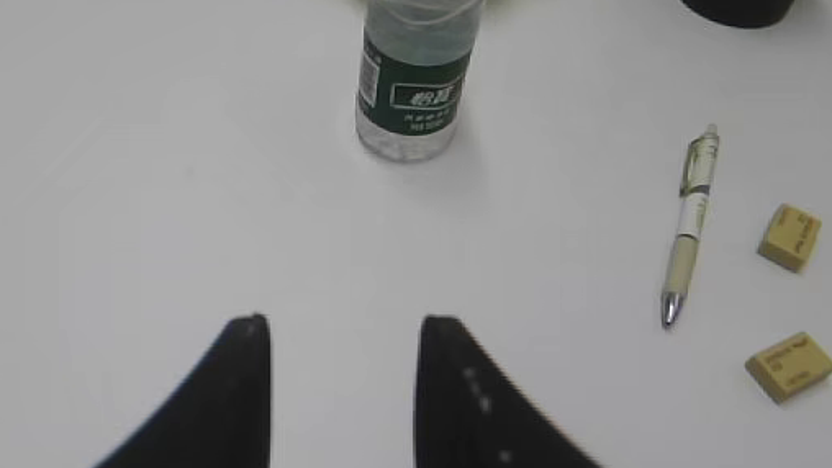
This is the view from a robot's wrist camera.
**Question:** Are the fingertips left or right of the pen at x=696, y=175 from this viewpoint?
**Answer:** left

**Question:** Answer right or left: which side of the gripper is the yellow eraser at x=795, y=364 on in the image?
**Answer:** right

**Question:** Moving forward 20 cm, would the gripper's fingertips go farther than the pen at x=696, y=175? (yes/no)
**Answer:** no

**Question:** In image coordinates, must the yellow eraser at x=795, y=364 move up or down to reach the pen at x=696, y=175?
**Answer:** up

